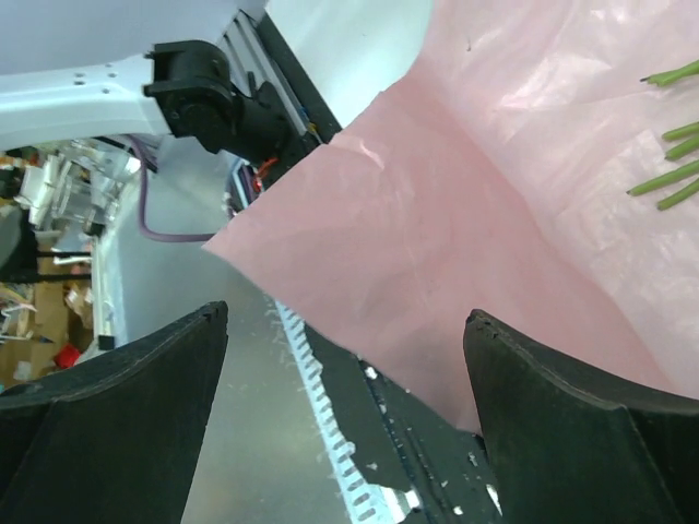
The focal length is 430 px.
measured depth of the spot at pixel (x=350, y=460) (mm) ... 340
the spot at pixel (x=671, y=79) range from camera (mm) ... 231
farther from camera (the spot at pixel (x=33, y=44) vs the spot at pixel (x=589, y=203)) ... spot at pixel (x=33, y=44)
